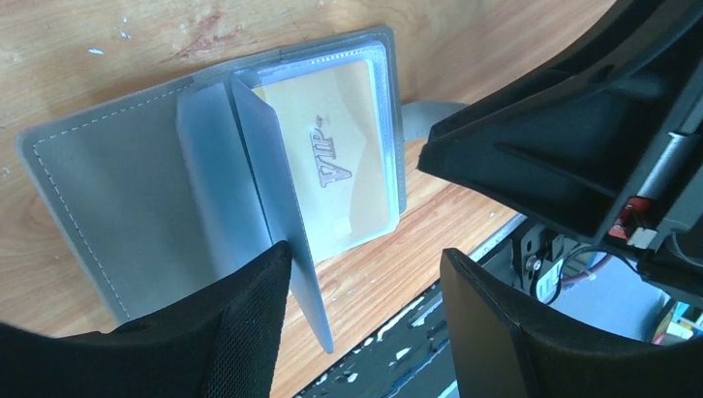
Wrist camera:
the spot at pixel (209, 296)-to-spot at pixel (472, 149) depth gap - 0.078 m.
distance camera to the spot at pixel (607, 45) - 0.159 m.
the spot at pixel (515, 198) depth (from camera) - 0.176 m.
distance from camera to the spot at pixel (40, 215) - 0.150 m.
the spot at pixel (428, 310) depth - 0.307 m.
measured depth of the spot at pixel (442, 309) - 0.317 m.
